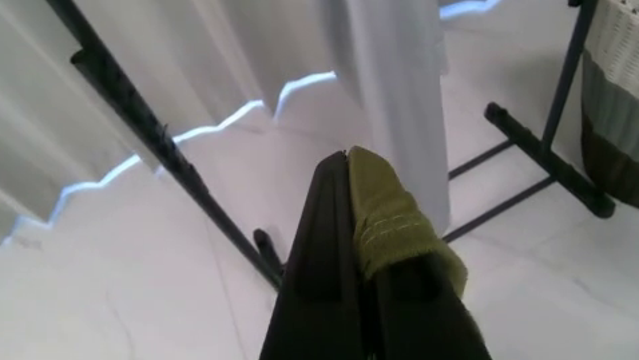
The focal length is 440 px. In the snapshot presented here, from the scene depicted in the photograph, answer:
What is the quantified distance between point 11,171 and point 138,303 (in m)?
0.557

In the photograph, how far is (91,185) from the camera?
1.422 meters

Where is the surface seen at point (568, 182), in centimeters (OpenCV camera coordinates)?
(59.1, 0.6, 103.3)

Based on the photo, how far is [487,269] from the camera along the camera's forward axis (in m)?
0.975

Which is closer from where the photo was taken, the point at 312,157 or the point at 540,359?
the point at 540,359

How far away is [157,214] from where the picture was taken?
1.293 metres

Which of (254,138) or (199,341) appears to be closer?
(199,341)

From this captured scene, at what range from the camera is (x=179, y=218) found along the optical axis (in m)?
1.264

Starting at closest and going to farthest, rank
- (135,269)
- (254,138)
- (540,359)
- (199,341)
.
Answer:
1. (540,359)
2. (199,341)
3. (135,269)
4. (254,138)

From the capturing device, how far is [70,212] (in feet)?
4.517

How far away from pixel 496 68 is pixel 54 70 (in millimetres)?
1247

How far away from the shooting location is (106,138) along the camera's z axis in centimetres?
132.2

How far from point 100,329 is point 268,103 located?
0.821 metres

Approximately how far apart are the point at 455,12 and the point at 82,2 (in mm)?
1156

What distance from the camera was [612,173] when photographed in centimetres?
94.9

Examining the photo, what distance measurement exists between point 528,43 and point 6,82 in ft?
4.875

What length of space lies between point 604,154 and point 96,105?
50.88 inches

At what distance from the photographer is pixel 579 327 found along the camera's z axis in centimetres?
87.1

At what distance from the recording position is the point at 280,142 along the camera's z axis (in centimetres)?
135.2

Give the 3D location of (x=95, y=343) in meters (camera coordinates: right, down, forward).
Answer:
(-0.571, 0.416, 1.088)

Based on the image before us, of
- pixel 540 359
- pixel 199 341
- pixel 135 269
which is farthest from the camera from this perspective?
pixel 135 269

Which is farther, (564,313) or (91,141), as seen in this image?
(91,141)

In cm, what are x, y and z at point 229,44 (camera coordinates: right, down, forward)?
(-26.4, -39.5, 125.9)
